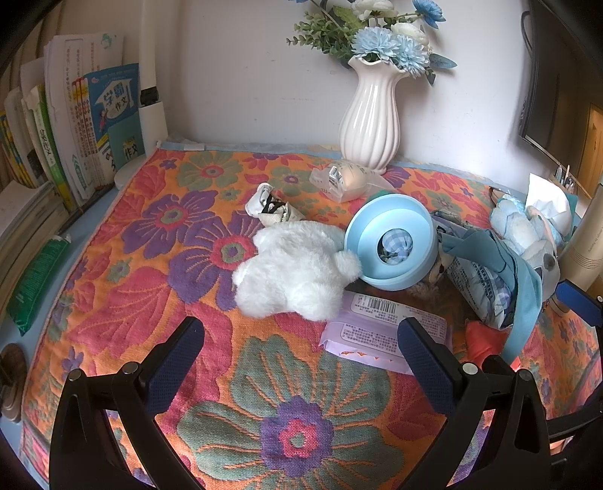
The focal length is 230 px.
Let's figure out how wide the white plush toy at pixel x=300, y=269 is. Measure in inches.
The white plush toy at pixel x=300, y=269: about 2.9 in.
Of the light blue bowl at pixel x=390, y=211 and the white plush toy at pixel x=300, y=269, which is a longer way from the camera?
The light blue bowl is the more distant one.
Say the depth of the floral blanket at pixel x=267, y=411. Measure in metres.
Estimated at 0.103 m.
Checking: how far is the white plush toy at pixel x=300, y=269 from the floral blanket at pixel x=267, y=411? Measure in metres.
About 0.082 m, straight-line.
